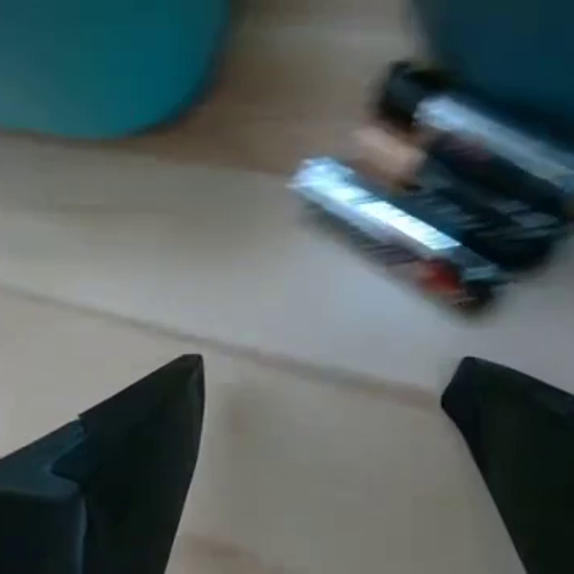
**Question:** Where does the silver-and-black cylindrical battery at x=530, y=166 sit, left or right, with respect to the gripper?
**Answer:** Right.

